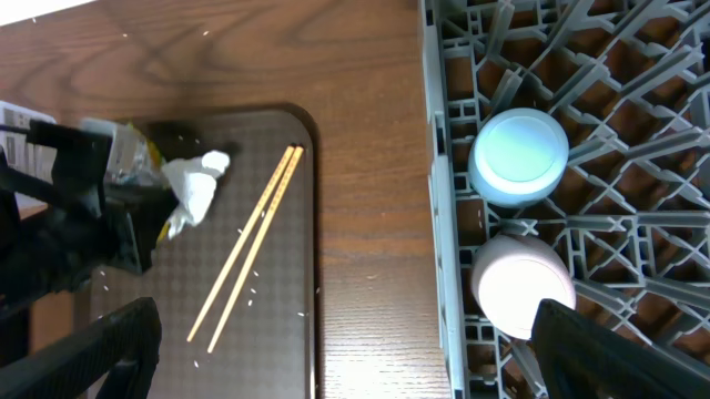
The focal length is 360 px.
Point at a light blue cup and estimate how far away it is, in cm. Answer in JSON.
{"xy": [518, 155], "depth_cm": 23.0}
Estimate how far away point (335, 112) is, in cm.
37.5
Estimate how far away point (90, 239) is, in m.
0.292
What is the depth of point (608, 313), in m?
0.293
